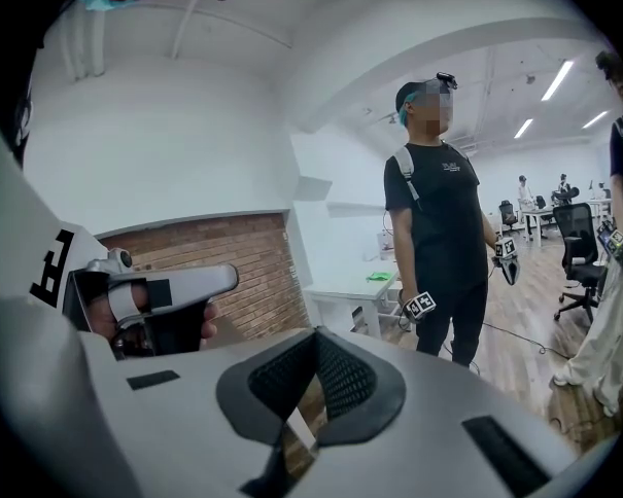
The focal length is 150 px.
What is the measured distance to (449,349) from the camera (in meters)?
0.858

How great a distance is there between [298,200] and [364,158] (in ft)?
6.738

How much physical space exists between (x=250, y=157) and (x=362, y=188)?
1745mm

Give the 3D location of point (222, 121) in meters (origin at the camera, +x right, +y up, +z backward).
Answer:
(-0.688, 0.979, -0.919)

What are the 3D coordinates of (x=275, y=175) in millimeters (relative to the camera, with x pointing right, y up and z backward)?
(-301, 610, -1211)

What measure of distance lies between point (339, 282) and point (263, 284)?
58.1cm

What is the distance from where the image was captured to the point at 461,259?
0.463m

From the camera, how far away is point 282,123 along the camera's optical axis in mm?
1128

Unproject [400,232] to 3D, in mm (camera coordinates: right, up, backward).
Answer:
(361, 71, -581)

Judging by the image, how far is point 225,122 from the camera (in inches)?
36.74

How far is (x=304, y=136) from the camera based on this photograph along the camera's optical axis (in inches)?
47.39

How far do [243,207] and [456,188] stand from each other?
115.3cm

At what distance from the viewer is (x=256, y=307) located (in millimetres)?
1103

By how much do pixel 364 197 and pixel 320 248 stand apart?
4.481 ft

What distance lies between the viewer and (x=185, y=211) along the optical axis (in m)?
0.752

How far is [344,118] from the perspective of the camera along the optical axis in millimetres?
2186

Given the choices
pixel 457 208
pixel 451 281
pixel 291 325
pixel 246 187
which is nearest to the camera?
pixel 457 208

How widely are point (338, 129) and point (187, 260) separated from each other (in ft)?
8.694

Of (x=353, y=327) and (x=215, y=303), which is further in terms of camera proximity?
(x=353, y=327)

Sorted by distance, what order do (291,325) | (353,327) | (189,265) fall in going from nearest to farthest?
(189,265)
(291,325)
(353,327)

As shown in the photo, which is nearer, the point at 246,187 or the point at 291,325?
the point at 246,187

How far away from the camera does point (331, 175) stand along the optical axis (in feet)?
4.460

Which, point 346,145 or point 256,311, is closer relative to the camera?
point 256,311
